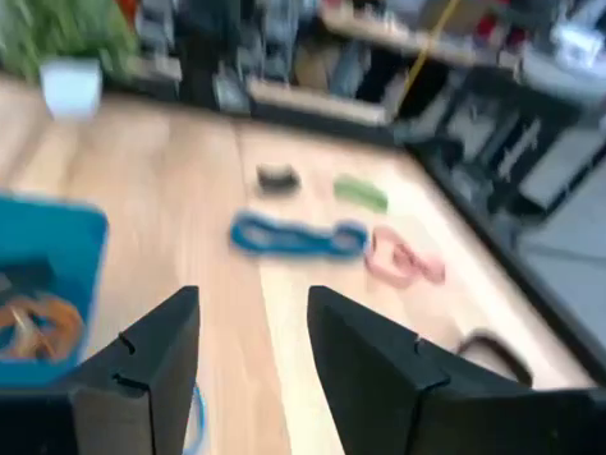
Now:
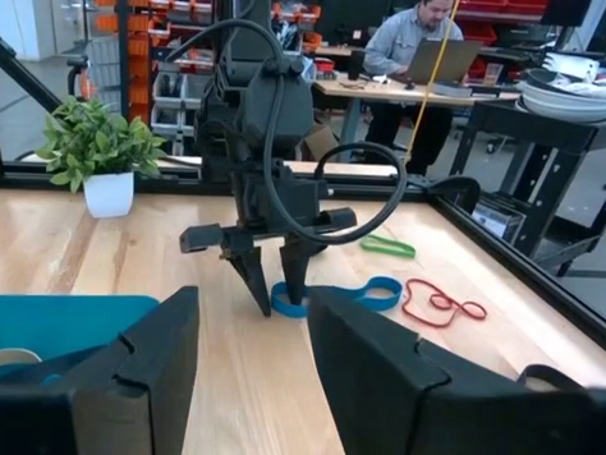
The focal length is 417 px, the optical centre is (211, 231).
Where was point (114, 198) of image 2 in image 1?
[74, 92]
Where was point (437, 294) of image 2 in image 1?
[401, 250]
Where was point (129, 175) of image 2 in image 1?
[96, 69]
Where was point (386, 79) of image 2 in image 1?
[391, 21]
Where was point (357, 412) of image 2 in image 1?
on the gripper
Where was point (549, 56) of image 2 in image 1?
[556, 29]
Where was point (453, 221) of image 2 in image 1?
[431, 179]
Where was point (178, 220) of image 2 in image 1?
[145, 132]
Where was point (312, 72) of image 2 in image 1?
out of view
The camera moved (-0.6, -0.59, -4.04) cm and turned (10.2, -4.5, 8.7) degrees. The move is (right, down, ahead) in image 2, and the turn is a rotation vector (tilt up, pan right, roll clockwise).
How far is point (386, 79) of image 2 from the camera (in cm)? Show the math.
In image 1: (391, 21)
Lens distortion: small
Without the rotation = (391, 21) rotated by (-10.2, 4.5, -8.7) degrees = (388, 76)
Shift in y = 76 − 79 = -3 px, too small to triangulate
Estimated depth ≈ 243.7 cm
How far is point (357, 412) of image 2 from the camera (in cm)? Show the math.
In image 1: it moves with the camera, so can't triangulate
Estimated depth ≈ 7.8 cm
